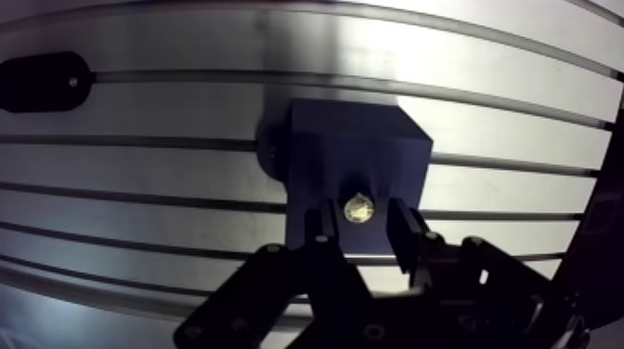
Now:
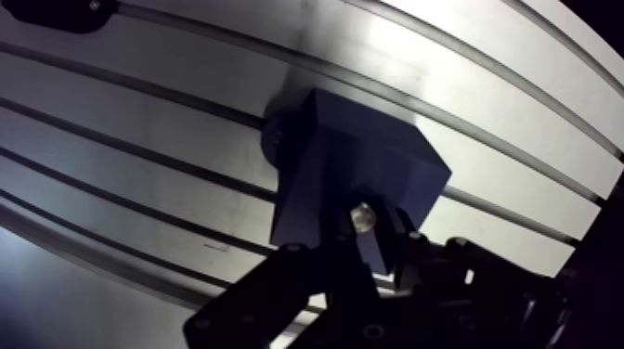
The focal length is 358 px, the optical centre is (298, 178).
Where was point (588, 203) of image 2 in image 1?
[596, 131]
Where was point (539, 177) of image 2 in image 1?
[538, 120]
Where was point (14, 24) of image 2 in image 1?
[8, 116]
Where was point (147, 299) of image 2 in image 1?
hidden
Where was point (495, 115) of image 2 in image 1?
[474, 74]
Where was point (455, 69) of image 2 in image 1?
[420, 41]
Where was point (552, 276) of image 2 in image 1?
[580, 211]
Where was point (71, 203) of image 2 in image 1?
[107, 260]
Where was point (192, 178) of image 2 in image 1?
[207, 211]
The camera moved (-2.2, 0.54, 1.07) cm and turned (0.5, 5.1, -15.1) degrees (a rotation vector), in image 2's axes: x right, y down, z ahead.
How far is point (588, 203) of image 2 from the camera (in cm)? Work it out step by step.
Match in image 1: (596, 131)
Lens distortion: too large to triangulate
Depth: about 25.7 cm
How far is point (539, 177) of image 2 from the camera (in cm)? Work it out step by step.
Match in image 1: (538, 120)
Lens distortion: too large to triangulate
Depth: about 24.7 cm
